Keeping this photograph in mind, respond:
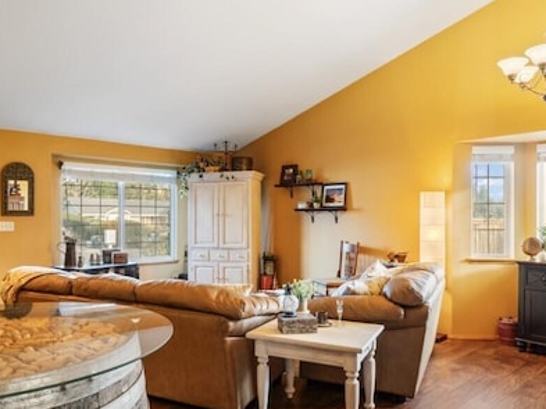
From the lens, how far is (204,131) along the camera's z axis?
242 inches

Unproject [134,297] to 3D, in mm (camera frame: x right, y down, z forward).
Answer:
(-892, 598, 2910)

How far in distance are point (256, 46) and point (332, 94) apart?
173cm

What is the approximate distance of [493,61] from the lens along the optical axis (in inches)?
185

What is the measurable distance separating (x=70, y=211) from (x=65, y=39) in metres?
2.46

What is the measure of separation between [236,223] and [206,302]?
3.46 metres

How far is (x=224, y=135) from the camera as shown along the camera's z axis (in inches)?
252

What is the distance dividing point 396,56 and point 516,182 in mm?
1948

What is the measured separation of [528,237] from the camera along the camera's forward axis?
4.66 metres

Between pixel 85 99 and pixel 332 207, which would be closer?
pixel 85 99

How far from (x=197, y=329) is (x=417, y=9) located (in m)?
3.74

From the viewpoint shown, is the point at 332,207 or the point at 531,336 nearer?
the point at 531,336

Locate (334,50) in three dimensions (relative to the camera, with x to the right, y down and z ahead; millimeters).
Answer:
(654, -1656, 4959)

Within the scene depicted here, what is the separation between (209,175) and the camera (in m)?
6.31

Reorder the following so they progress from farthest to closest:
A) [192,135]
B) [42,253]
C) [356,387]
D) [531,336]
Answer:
[192,135], [42,253], [531,336], [356,387]

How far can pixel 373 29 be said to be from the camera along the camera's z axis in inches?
186

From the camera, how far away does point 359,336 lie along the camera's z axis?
2.65 metres

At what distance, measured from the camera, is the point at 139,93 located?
4.90 meters

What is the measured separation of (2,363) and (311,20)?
13.1ft

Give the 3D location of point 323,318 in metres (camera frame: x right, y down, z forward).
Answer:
(0.32, 0.73, 2.93)

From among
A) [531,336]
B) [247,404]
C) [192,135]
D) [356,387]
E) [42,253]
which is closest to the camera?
[356,387]

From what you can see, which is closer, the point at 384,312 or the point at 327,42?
the point at 384,312

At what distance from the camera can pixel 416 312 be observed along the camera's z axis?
9.77 ft
